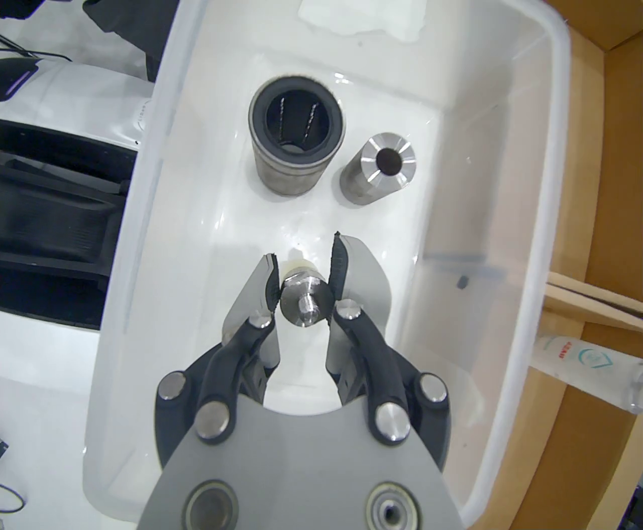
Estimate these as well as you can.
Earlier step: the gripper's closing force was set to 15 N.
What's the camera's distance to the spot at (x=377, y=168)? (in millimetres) 153
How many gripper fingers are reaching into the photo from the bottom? Two fingers
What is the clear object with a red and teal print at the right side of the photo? It looks like a clear plastic bottle lying on its side.
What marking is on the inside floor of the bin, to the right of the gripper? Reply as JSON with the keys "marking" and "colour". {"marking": "small spot", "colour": "dark"}
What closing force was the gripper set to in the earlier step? The gripper's closing force was set to 15 N.
